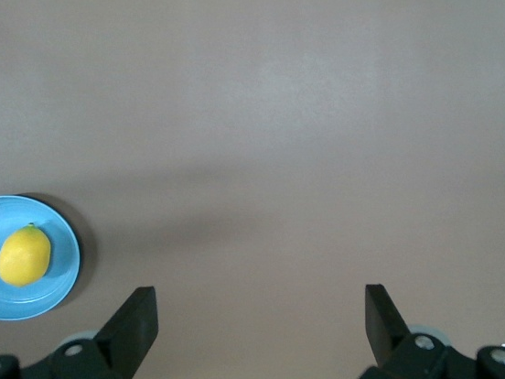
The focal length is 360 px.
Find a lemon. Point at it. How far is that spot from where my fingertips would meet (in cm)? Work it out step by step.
Where the fingertips would meet: pixel (262, 289), depth ≈ 16.4 cm
Lemon: pixel (24, 255), depth ≈ 51.6 cm
Forward = object depth - fingertip depth = 51.6 - 16.4 = 35.2 cm
Right of the fingertips ≈ -37.4 cm
Down from the fingertips ≈ 8.0 cm
Distance = √(forward² + right² + down²) = √(35.2² + (-37.4)² + 8.0²) = 52.0 cm
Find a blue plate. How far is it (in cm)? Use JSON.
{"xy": [66, 251], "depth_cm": 56.6}
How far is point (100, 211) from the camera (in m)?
0.574
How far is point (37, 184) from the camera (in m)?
0.559
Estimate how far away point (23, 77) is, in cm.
54.1
